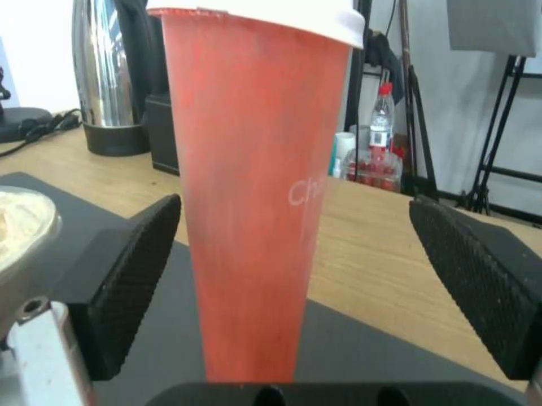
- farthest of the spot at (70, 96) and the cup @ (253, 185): the spot at (70, 96)
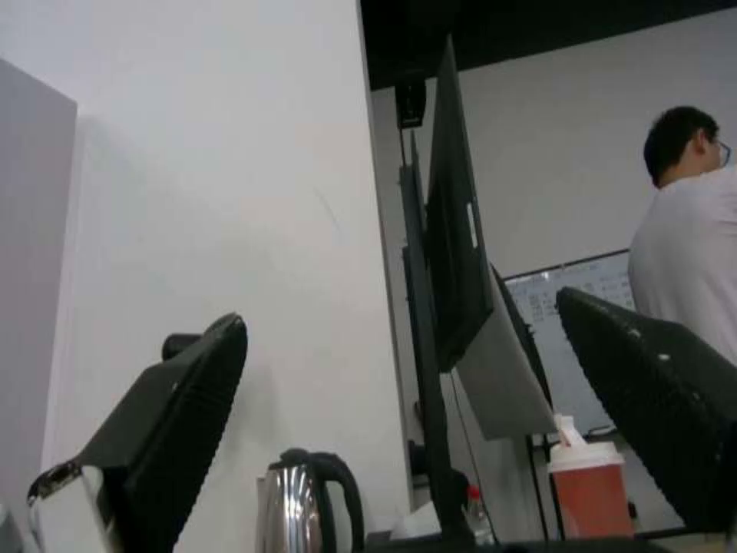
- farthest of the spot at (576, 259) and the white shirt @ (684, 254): the spot at (576, 259)
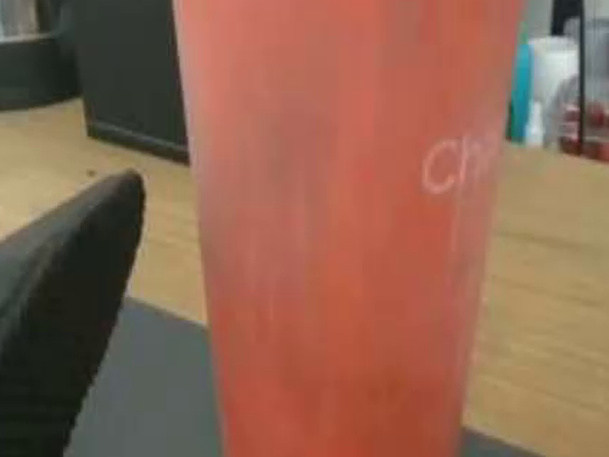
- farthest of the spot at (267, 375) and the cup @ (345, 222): the spot at (267, 375)
